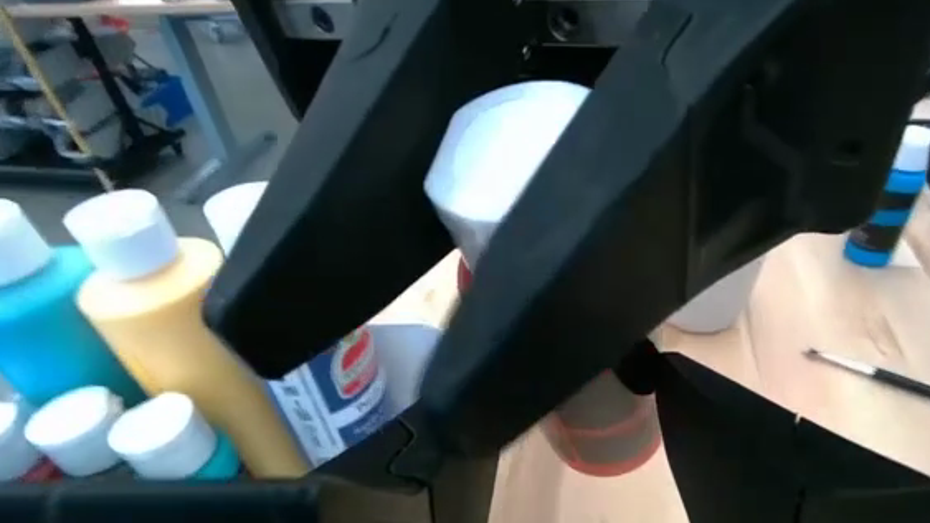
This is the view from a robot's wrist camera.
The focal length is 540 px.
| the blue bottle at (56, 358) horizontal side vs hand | left |
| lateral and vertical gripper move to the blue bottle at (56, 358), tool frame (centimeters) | left 19, down 4 |
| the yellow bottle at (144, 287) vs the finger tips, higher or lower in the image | higher |
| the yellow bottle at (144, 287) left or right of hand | left |
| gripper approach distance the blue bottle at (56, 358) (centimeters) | 8 |
